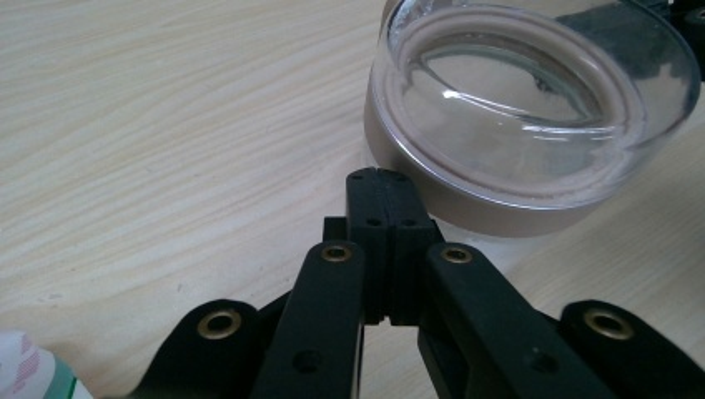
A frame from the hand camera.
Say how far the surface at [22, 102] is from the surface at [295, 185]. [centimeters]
17.5

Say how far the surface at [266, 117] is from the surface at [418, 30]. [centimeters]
12.4

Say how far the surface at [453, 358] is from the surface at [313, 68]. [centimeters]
20.9

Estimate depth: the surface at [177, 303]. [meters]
0.161

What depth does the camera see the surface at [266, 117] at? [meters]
0.215

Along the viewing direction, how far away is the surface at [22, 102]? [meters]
0.214

